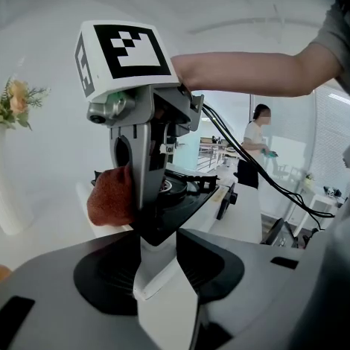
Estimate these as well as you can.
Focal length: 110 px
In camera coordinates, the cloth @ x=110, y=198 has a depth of 11.2 cm.
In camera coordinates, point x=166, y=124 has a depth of 12.4 cm.
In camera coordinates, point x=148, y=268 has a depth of 7.8 cm.
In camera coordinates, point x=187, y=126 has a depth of 15.3 cm.
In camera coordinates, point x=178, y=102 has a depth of 10.7 cm.
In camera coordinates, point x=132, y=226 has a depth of 12.4 cm.
